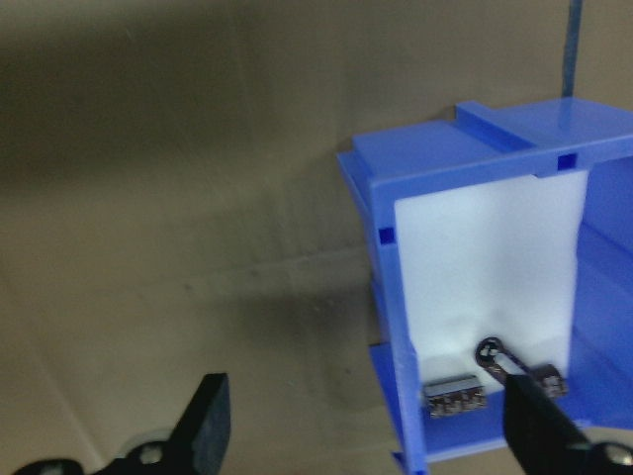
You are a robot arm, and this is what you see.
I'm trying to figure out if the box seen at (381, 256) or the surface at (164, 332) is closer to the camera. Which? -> The box seen at (381, 256) is the nearer one.
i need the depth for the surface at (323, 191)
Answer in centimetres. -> Its depth is about 36.7cm.
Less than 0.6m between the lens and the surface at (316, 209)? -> Yes
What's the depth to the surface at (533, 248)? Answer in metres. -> Its depth is about 0.401m.
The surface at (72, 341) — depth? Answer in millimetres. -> Roughly 402mm.
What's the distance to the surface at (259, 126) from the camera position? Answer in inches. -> 13.3in or so.
